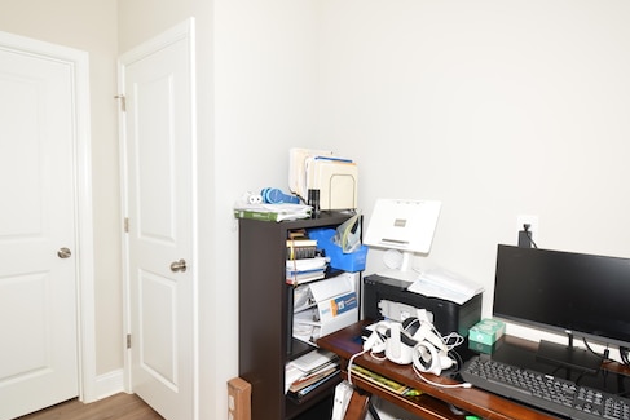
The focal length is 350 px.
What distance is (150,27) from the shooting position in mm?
1902

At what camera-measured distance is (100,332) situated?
7.20 feet

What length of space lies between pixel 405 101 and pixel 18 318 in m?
2.45

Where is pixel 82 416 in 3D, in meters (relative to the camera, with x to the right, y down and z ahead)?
(-1.38, 1.22, 2.00)

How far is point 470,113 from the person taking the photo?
5.16 ft

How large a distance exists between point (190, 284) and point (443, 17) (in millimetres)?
1775

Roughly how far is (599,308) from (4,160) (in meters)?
2.79

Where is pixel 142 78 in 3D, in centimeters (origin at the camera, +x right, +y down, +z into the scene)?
(-102, -78, 198)

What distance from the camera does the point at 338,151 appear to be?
206 cm

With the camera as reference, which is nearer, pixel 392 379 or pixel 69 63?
pixel 392 379

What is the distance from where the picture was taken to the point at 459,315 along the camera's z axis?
4.48 ft

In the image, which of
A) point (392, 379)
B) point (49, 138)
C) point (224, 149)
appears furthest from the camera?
point (49, 138)

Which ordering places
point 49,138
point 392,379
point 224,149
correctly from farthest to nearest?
point 49,138 → point 224,149 → point 392,379

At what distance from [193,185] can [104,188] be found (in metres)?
0.89

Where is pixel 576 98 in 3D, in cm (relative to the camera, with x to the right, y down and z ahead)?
(97, -42, 133)

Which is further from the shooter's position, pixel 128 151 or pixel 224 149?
pixel 128 151

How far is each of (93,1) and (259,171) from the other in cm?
156

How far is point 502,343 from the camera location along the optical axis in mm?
1430

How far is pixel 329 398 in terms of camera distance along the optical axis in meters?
1.92

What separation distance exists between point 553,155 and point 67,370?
9.28 feet

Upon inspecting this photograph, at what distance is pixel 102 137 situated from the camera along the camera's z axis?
2136mm

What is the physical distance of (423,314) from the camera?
1.35 meters

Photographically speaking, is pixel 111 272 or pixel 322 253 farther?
pixel 111 272
